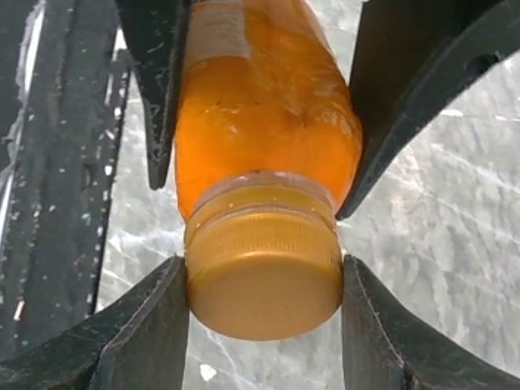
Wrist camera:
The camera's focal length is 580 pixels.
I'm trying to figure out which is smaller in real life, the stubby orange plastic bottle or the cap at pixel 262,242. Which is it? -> cap
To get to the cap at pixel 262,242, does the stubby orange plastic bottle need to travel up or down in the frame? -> down
